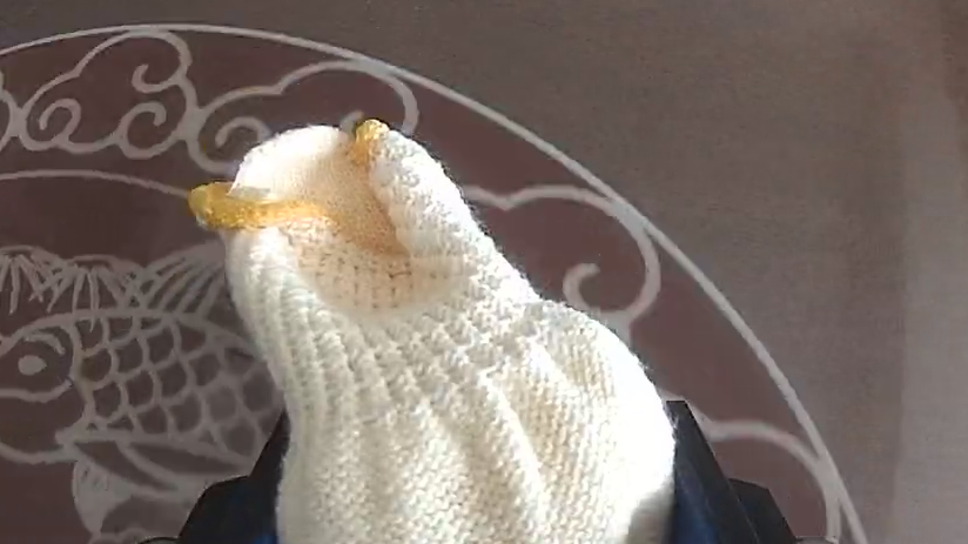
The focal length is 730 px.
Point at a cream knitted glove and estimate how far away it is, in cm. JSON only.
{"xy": [458, 462], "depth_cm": 8.5}
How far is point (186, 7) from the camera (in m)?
0.184
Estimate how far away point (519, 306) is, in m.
0.102
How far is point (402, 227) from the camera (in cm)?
11.3
